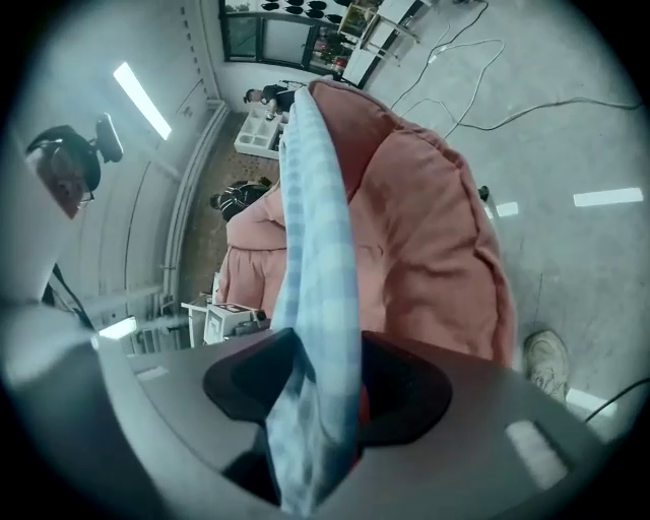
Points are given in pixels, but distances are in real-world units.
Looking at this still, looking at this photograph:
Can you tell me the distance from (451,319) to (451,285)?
0.104 feet

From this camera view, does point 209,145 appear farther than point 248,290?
Yes

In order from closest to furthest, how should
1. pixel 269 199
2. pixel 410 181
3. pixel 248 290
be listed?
1. pixel 410 181
2. pixel 269 199
3. pixel 248 290

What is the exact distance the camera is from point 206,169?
2.271 metres

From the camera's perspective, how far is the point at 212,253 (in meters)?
2.369

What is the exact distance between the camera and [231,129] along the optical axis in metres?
2.359

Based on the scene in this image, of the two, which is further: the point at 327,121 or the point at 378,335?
the point at 327,121

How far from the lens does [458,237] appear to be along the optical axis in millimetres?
129

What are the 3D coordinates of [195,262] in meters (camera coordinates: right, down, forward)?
(-2.443, 0.153, 2.261)

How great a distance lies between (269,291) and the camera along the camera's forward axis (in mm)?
527

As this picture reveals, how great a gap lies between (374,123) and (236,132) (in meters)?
3.816

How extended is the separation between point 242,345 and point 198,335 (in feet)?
9.956

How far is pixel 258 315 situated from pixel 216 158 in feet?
11.701

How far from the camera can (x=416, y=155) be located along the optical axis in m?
0.166

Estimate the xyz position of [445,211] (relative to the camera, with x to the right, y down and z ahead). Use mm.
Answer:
(130, -48, 144)

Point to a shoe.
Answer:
(547,361)

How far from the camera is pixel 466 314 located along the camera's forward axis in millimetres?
103

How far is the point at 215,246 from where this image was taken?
7.831ft
